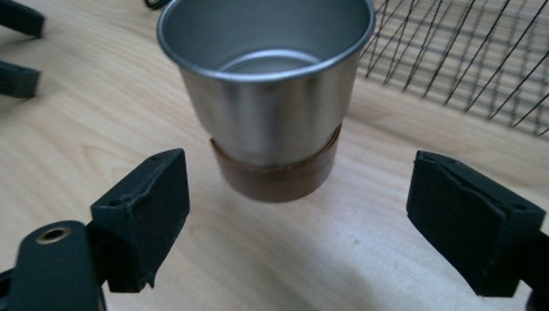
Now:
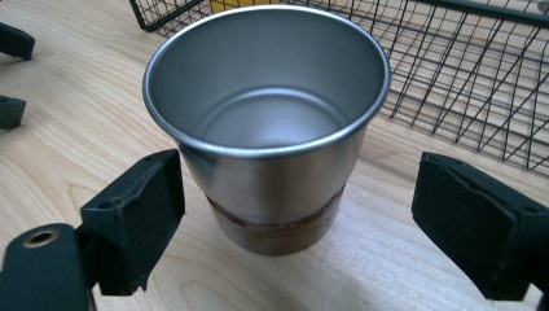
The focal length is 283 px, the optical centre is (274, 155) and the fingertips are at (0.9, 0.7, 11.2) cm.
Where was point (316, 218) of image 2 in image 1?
[313, 161]
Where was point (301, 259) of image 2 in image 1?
[300, 207]
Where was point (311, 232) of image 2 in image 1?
[309, 177]
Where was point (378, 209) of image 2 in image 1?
[372, 162]
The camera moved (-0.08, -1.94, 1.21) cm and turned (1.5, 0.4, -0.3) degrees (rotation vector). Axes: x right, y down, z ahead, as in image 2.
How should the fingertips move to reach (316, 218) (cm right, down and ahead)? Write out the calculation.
Same point in image 1: (313, 161)
Lens distortion: small
With the camera's turn undone = (313, 161) rotated by (-1.5, -0.4, 0.3) degrees = (311, 169)
Shift in y = 169 − 218 = -49 px
Pixels from centre = 169 − 155 = 14 px
Depth = (focal length × move down − pixels from centre × move ahead) ÷ shift = (283 × (-1.94) − 14 × 1.21) ÷ (-49) = (-549.02 − 16.94) ÷ (-49) = -565.96 ÷ (-49) = 11.6 cm
Right of the camera = (x − centre x) × depth ÷ focal length = (316 − 274) × 11.6 ÷ 283 = 1.7 cm
Down from the camera = (y − centre y) × depth ÷ focal length = (218 − 155) × 11.6 ÷ 283 = 2.6 cm
Offset = (right, down, depth) − fingertips = (1.7, 2.6, 11.6) − (0.9, 0.7, 11.2) = (0.8, 1.9, 0.4) cm
Between the fingers? no
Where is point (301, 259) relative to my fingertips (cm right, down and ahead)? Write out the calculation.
Same point in image 1: (300, 207)
Lens distortion: small
With the camera's turn undone = (300, 207) rotated by (-1.5, -0.4, 0.3) degrees = (298, 215)
Shift in y = 215 − 259 = -44 px
Pixels from centre = 215 − 155 = 60 px
Depth = (focal length × move down − pixels from centre × move ahead) ÷ shift = (283 × (-1.94) − 60 × 1.21) ÷ (-44) = (-549.02 − 72.6) ÷ (-44) = -621.62 ÷ (-44) = 14.1 cm
Right of the camera = (x − centre x) × depth ÷ focal length = (301 − 274) × 14.1 ÷ 283 = 1.3 cm
Down from the camera = (y − centre y) × depth ÷ focal length = (259 − 155) × 14.1 ÷ 283 = 5.2 cm
Offset = (right, down, depth) − fingertips = (1.3, 5.2, 14.1) − (0.9, 0.7, 11.2) = (0.4, 4.5, 2.9) cm
Between the fingers? no
